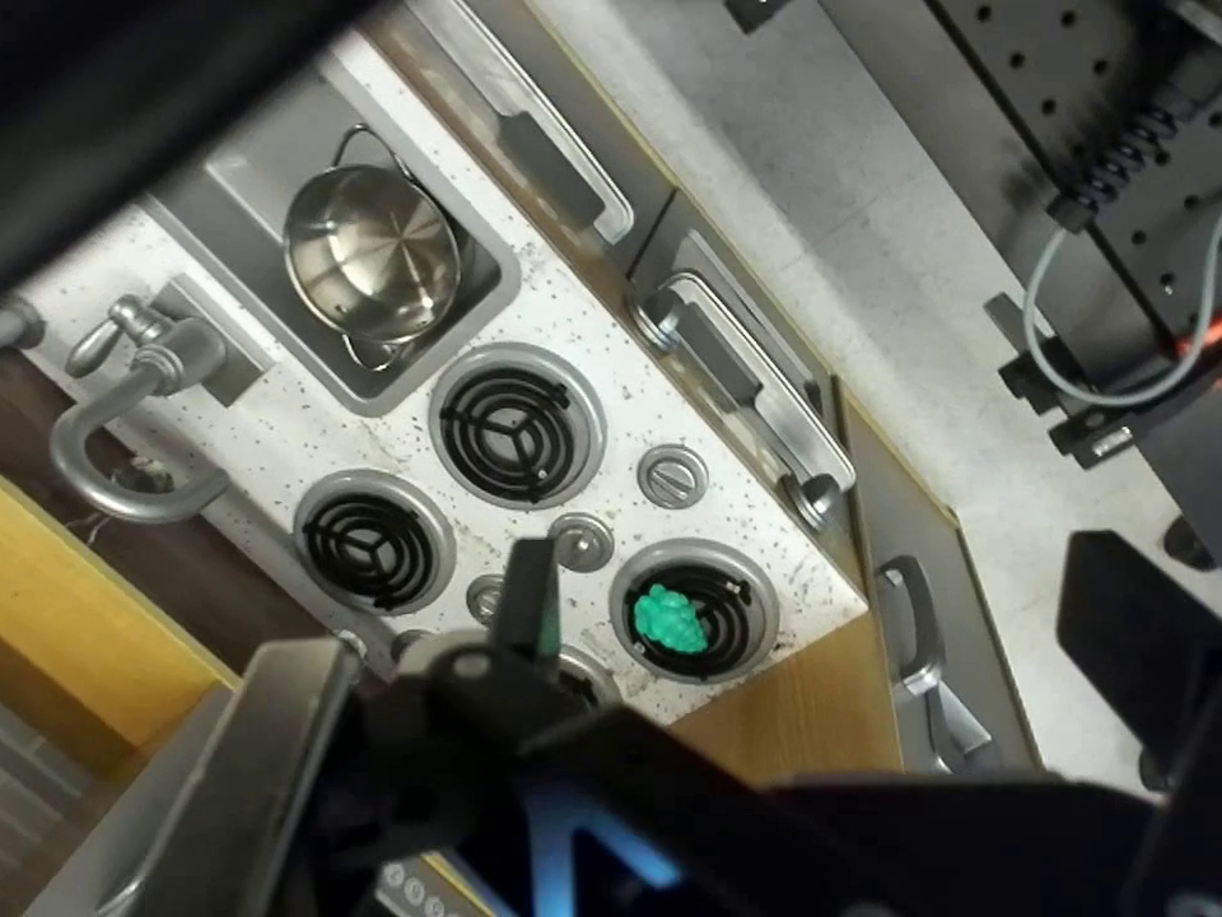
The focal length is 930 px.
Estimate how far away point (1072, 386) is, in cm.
45.8
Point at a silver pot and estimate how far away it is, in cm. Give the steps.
Location: (374, 256)
Endpoints: (309, 180), (431, 325)
Size in the image = √((431 − 309)² + (325 − 180)²) = 189 px
Real size ≈ 12.9 cm
Depth = focal length × real size / size in the image = 930 × 12.9 / 189 = 63.5 cm
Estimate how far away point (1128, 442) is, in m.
0.47
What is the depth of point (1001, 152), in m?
0.44
